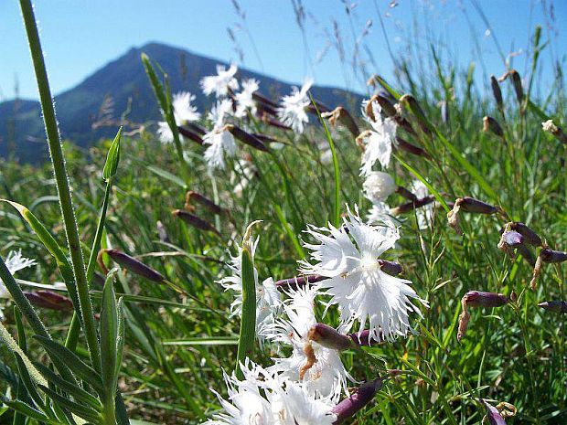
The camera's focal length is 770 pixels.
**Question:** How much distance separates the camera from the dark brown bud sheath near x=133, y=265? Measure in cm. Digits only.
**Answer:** 25.0

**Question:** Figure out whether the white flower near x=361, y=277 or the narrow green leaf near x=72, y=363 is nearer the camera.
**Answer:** narrow green leaf

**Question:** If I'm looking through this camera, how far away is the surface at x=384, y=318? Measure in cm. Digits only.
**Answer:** 18.7

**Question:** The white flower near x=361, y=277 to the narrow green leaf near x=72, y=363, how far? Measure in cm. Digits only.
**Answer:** 7.1

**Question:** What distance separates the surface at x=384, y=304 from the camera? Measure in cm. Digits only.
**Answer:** 18.7

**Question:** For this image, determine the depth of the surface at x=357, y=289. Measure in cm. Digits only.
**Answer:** 18.9

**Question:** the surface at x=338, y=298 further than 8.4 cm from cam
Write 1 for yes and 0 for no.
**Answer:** 1

